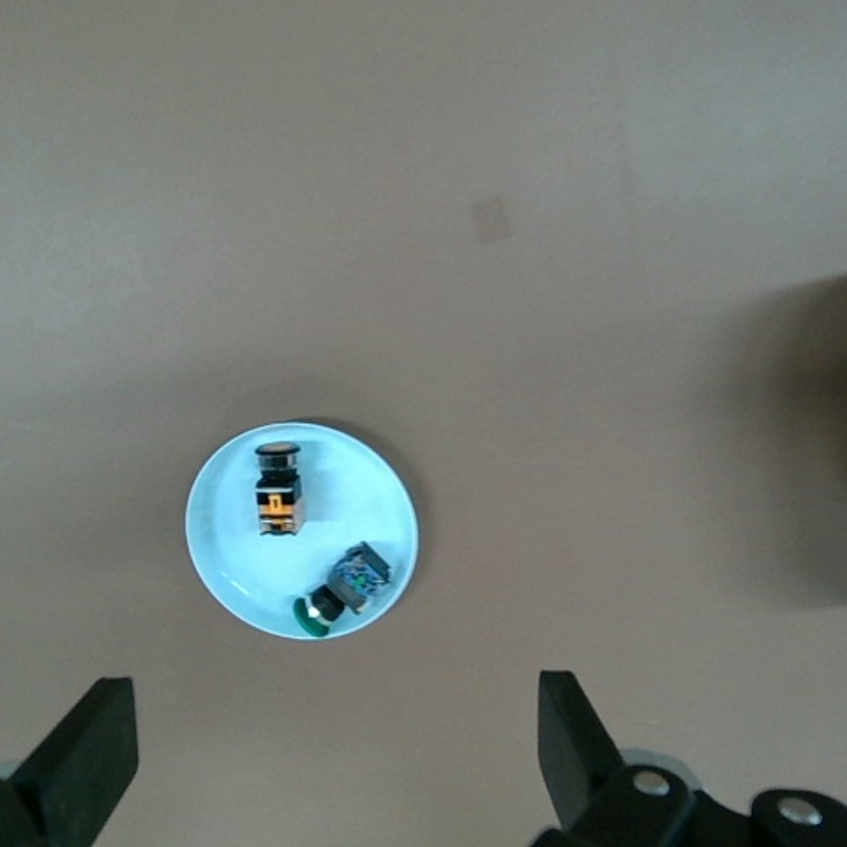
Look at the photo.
### How far would my fingertips travel in a straight line to get to the blue plate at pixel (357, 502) in centimeters? Answer in JSON.
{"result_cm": 38}

